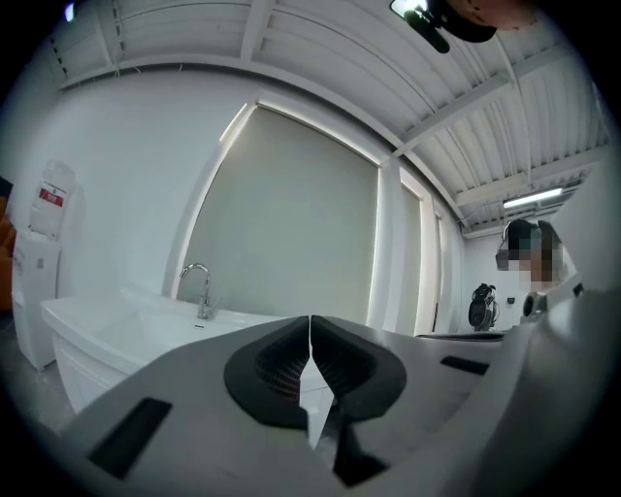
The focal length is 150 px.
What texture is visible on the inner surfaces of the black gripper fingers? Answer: The inner surfaces are covered with fine, parallel ridges.
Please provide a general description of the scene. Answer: The wide-angle view shows a white-walled room with tall windows covered by pale blinds and a white ceiling with exposed beams. A white basin with a chrome tap stands near the windows, and a white dispenser-like appliance is at the left. The gripper fills the foreground, while a person with a blurred face is visible at the right.
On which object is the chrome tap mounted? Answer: The white basin
Point column 212, row 157 and point column 389, row 224: how much farther off is the second one? Answer: 0.57 m
